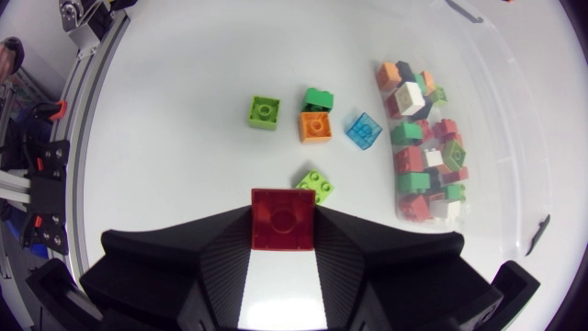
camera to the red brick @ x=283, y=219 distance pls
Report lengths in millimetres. 95 mm
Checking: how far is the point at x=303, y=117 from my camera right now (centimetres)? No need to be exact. 23 cm
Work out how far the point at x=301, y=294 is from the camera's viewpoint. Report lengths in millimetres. 199 mm
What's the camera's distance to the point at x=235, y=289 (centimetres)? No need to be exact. 7 cm
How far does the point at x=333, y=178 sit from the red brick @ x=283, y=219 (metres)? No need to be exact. 0.15 m
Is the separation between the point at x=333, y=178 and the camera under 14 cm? No
